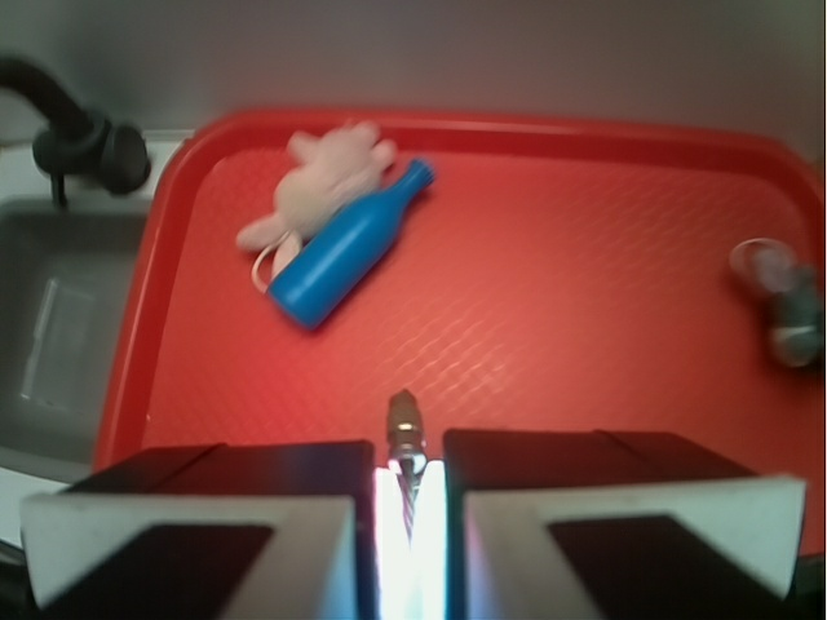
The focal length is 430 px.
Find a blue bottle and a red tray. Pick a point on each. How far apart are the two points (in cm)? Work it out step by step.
Blue bottle: at (357, 238), depth ≈ 23.2 cm
Red tray: at (556, 291), depth ≈ 24.1 cm
Difference across the image ≈ 11.6 cm
Depth difference = 24.1 − 23.2 = 0.9 cm
Straight-line distance = √(difference across the image² + depth difference²) = √(11.6² + 0.9²) = 11.6 cm
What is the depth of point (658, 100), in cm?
24.7
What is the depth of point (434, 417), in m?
0.229
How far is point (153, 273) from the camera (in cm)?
25.1
